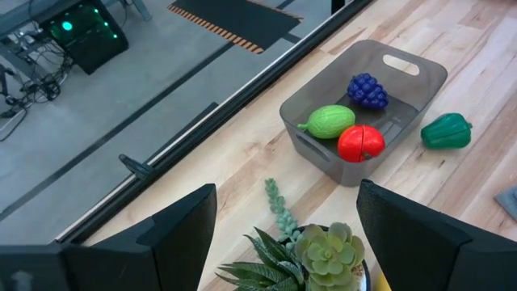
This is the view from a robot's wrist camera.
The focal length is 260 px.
Suppose the planner mirrors the frame horizontally. Which side, left or right, holds the dark green pepper at <446, 134>?
(A) left
(B) right
(A) left
Which image half, left or right, should the arm drop a lid in so it shares a side with the dark green pepper at <446, 134>?
(A) right
(B) left
(A) right
Picture a shutter sliding up over the image from the bottom. Which gets covered first: the potted plant or the dark green pepper at <446, 134>?
(A) the potted plant
(B) the dark green pepper
(A) the potted plant
To get the potted plant sharp after focusing on the light green round fruit at <333, 118>, would the focus have to move farther out?
(A) no
(B) yes
(A) no
